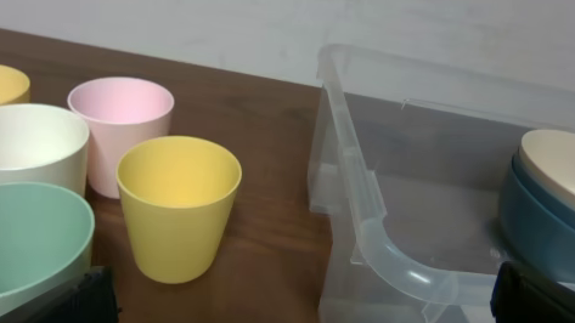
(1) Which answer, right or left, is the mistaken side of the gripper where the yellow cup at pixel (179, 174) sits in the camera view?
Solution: right
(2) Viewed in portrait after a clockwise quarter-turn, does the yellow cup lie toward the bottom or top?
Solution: top
